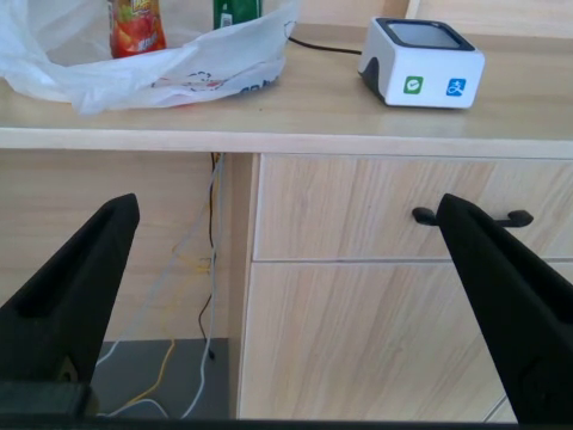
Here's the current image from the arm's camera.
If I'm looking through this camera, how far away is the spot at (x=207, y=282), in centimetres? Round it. 107 cm
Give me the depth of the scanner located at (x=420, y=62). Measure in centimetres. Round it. 39 cm
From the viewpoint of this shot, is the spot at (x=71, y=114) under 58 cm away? yes
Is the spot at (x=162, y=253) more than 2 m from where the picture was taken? no
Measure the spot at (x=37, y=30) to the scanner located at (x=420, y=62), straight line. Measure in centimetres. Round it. 39 cm
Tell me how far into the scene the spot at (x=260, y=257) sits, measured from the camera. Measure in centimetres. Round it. 44 cm
